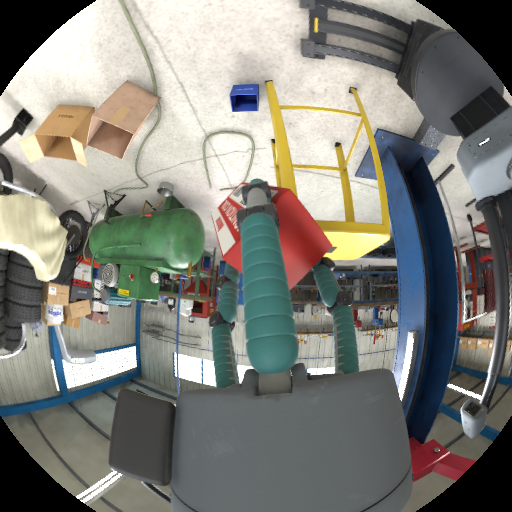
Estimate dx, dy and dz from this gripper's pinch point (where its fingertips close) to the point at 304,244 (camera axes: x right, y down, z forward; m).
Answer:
(0.028, 0.009, -0.031)

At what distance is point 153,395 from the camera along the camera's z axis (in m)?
3.40

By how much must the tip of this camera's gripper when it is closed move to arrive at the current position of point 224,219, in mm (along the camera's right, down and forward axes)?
(-45, -21, 15)

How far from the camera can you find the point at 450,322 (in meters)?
0.47

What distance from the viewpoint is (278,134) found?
1.401 ft

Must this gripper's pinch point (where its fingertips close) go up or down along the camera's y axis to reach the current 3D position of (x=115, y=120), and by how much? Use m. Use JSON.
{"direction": "up", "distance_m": 0.466}

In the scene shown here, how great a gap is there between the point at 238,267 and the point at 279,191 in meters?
0.07

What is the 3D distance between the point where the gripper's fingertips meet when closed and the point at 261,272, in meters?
0.12

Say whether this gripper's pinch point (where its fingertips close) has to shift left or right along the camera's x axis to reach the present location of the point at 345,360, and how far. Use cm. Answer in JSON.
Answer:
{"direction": "right", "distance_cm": 4.1}

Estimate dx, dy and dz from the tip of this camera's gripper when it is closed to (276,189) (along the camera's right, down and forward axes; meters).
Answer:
(0.004, -0.034, -0.039)

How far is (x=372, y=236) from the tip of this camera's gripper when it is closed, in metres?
0.32

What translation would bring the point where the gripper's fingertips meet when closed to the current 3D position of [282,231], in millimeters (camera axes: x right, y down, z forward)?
(8, 0, -41)

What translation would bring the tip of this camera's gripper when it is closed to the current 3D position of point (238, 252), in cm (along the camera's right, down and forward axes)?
(-2.4, 1.6, -4.5)

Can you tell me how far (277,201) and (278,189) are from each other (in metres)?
0.02

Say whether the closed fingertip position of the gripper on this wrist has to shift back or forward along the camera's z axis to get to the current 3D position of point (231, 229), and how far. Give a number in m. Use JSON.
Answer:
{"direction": "back", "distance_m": 0.023}

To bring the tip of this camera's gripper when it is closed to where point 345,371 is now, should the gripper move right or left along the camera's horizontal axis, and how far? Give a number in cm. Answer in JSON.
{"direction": "right", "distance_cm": 4.0}

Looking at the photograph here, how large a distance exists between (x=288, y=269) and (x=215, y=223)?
10.7 centimetres

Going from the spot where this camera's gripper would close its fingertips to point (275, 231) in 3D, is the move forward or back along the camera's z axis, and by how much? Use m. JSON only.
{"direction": "back", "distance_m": 0.103}

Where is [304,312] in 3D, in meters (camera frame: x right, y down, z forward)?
(1.130, 1.317, 3.994)

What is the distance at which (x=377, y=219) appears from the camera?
1.56 m
